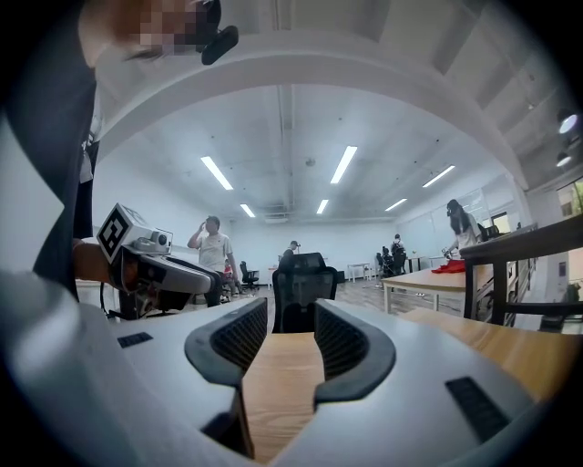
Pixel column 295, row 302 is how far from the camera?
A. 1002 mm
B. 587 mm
A
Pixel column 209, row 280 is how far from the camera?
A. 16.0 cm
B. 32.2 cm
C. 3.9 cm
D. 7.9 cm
A
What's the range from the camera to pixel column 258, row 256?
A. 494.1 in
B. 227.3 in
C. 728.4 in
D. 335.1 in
B
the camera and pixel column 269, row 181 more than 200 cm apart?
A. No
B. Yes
B
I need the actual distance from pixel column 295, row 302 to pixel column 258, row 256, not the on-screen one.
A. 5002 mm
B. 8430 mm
A
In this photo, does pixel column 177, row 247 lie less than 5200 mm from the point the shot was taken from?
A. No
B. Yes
B
